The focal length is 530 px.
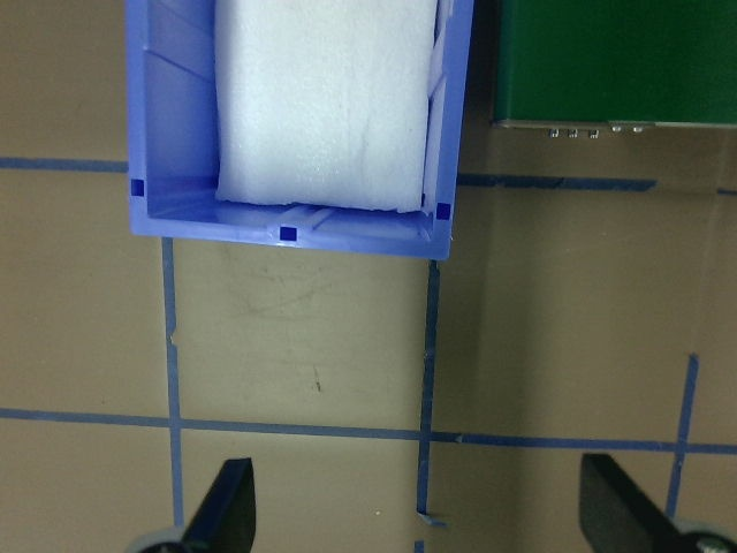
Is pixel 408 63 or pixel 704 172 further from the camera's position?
pixel 704 172

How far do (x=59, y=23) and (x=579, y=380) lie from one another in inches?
21.59

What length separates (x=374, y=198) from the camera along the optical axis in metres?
0.433

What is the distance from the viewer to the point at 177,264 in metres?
0.481

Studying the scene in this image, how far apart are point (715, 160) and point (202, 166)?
422mm

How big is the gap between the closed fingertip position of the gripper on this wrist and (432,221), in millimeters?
203

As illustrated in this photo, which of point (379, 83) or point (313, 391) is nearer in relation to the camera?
point (379, 83)

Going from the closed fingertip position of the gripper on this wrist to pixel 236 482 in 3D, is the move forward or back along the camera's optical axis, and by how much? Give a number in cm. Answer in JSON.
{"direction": "back", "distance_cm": 2.9}

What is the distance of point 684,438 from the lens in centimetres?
49.8

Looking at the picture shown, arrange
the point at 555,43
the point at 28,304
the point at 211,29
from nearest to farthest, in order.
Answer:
the point at 555,43
the point at 211,29
the point at 28,304

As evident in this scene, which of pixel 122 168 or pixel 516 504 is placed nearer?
pixel 122 168

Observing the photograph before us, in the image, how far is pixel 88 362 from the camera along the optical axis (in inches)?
19.79

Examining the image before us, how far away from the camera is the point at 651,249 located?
0.464 metres

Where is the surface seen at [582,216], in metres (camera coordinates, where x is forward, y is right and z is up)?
(0.461, 0.182, 0.054)

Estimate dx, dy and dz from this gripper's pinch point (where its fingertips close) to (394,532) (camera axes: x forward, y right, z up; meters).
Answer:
(0.367, 0.010, -0.194)

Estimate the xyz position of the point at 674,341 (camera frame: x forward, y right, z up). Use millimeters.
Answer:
(480, 272, -57)

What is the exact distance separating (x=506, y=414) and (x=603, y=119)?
271mm

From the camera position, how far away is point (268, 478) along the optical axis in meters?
0.520

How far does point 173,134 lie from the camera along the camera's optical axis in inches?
14.17

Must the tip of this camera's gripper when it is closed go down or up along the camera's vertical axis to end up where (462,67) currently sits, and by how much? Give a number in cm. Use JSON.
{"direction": "up", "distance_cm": 18.0}

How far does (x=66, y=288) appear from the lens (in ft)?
1.605

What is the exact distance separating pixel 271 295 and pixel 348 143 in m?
0.154

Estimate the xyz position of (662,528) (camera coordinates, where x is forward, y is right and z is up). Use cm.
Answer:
(11.0, 6.0, -5.2)

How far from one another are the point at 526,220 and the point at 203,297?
297 mm

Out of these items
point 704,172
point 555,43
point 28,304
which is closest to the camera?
point 555,43

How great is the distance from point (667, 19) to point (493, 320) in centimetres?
26.3

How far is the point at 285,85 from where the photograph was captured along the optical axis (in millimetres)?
417
